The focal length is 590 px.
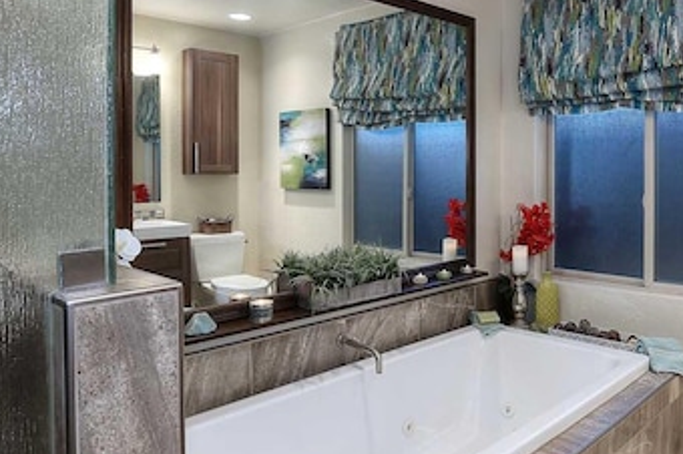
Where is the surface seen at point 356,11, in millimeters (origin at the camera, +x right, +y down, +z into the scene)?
(76, -993, 2658)

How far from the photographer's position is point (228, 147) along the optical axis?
244cm

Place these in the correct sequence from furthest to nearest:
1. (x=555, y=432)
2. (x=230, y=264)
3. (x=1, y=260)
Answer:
(x=230, y=264) > (x=555, y=432) > (x=1, y=260)

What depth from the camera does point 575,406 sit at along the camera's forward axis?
2062 millimetres

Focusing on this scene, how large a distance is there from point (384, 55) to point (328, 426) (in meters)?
1.67

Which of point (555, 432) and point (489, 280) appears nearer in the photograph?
point (555, 432)

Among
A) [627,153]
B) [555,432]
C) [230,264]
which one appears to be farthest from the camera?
[627,153]

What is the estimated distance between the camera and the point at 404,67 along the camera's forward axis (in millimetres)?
2904

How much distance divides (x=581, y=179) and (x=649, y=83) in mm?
697

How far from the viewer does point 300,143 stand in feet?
8.59

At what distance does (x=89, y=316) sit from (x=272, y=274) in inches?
68.7

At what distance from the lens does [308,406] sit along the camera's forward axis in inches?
92.5

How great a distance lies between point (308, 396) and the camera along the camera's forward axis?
2355 mm

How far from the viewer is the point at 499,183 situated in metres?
3.41

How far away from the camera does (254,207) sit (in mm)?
2521

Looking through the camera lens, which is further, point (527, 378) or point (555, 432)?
point (527, 378)

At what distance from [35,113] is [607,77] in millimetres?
2698

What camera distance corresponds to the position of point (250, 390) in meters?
2.33

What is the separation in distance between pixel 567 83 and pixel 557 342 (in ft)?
4.43

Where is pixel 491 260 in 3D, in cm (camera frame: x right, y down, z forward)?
(89, 19, 339)

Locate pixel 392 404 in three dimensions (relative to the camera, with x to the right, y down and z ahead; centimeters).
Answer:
(24, 75, 261)

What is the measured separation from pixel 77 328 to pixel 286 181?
5.90 feet

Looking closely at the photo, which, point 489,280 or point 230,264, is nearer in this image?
point 230,264
